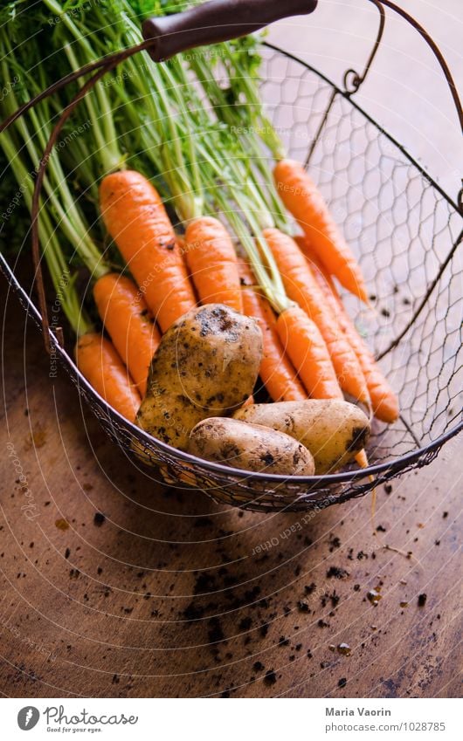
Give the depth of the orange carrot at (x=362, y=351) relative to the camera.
751 mm
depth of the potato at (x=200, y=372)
642 mm
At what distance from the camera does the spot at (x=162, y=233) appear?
725 mm
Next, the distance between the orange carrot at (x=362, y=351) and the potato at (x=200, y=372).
154 mm
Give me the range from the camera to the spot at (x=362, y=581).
669 mm
